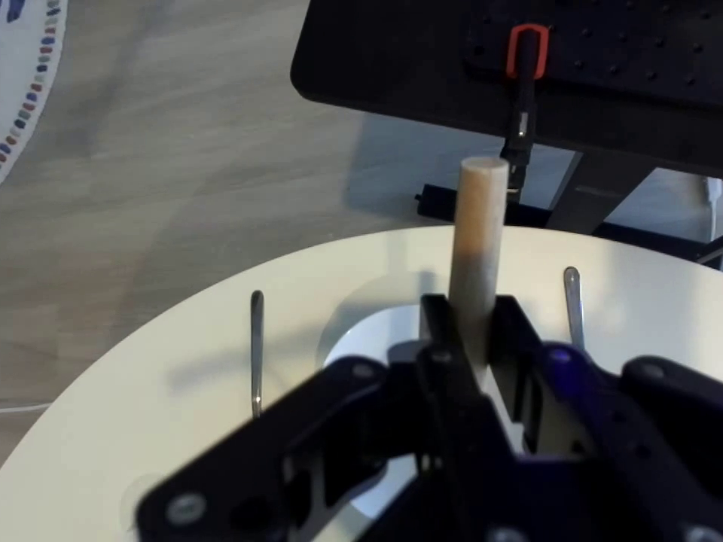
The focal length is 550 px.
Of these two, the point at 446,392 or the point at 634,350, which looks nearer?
the point at 446,392

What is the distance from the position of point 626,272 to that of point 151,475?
0.480 m

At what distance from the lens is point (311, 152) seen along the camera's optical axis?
4.441 ft

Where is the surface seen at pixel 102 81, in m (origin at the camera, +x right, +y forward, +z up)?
(-0.699, 1.498, 0.511)

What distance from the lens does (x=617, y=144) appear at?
0.417 meters

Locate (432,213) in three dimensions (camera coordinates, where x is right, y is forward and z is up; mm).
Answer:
(155, 1199, 125)

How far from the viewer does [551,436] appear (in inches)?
4.55

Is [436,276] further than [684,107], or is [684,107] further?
[436,276]

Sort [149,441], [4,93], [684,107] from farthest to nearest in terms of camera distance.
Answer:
[4,93], [149,441], [684,107]

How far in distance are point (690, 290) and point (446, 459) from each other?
461 mm

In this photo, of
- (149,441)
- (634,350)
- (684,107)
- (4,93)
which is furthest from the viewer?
(4,93)

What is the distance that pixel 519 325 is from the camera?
0.483 feet

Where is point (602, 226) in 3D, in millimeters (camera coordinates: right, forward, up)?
(517, 1179, 94)

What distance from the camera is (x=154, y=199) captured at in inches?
55.92

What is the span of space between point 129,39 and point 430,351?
164.4 cm

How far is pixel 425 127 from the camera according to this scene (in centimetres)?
130.8

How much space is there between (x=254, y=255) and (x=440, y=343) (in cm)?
124.5

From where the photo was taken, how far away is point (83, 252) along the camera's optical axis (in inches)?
56.69

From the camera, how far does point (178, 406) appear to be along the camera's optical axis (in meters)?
0.542

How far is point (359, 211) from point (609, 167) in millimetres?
718

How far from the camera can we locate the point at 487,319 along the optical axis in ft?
0.514

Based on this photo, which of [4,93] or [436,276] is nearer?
[436,276]

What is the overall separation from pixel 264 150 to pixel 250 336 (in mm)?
925
